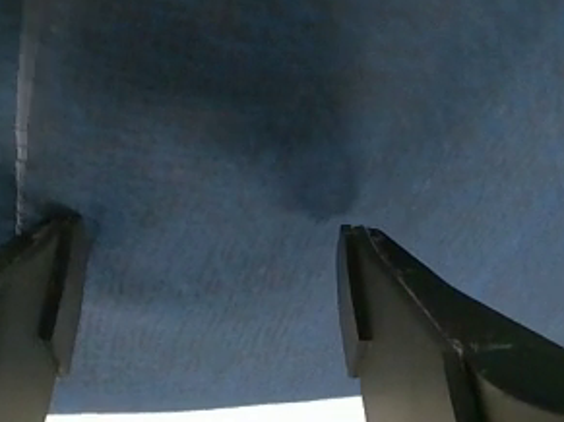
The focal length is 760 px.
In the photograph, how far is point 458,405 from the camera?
7.6cm

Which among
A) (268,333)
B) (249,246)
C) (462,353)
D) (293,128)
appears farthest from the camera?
(268,333)

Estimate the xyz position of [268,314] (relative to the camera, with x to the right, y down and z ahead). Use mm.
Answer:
(-3, 24, 182)

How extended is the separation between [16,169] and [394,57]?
7.0 cm

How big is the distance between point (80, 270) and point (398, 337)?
0.072 metres

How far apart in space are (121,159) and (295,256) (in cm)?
4.9

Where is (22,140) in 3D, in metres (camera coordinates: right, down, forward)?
(-0.044, -0.012, 0.127)

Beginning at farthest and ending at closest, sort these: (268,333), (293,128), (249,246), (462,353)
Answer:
(268,333)
(249,246)
(293,128)
(462,353)

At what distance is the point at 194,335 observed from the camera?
0.182m

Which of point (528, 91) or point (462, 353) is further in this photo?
point (528, 91)

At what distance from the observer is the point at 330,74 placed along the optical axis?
5.28 inches

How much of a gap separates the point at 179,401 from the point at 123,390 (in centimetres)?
1.8

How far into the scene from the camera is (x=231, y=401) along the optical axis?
213 mm

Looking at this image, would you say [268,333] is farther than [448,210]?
Yes

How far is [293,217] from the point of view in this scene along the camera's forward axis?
15.7 cm

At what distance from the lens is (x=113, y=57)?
0.391 ft

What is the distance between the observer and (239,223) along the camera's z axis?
15.4 cm

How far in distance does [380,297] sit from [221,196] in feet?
0.142

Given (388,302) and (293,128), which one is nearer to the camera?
(388,302)

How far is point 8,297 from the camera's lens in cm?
11.1

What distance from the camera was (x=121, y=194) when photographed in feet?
0.463

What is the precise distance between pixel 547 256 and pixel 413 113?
0.067 meters

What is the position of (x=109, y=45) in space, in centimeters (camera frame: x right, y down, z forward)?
(-2.7, -2.6, 11.8)
